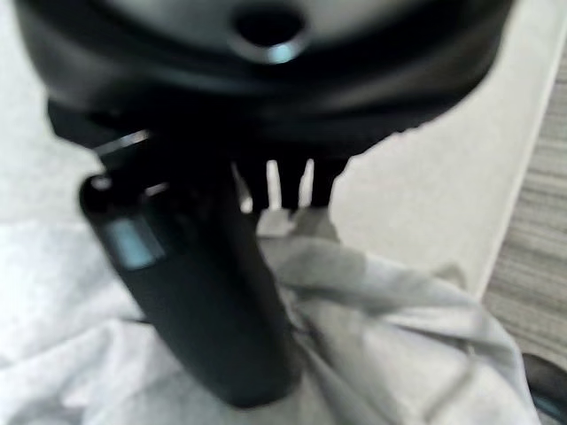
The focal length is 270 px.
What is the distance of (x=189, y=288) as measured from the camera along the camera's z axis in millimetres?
60

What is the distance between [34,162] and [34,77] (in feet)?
0.094

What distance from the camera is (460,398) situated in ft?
0.395

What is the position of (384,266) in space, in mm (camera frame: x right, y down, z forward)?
(45, 20, 118)

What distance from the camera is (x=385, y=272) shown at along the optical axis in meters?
0.118

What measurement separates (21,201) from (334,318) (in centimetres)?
12.4

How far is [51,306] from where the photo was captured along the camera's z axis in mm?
100

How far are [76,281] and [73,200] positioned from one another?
0.104 ft

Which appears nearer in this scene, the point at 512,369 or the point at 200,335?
the point at 200,335

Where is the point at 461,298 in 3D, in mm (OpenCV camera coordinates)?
(86, 37, 129)

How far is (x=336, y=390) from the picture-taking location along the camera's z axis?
0.108 metres

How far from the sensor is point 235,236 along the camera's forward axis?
6.7 centimetres

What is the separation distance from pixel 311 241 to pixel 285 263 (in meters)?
0.016

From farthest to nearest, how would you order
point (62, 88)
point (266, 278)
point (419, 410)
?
1. point (419, 410)
2. point (266, 278)
3. point (62, 88)

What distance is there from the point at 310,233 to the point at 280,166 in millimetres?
45

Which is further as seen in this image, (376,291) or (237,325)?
(376,291)

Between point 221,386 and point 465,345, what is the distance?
120 mm

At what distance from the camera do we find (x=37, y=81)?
0.296 feet

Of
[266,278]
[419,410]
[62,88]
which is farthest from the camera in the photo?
[419,410]

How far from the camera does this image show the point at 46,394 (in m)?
0.098

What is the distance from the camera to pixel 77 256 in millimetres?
103

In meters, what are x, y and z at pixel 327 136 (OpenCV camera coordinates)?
(0.010, -0.019, 0.061)

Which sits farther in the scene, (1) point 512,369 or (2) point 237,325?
(1) point 512,369
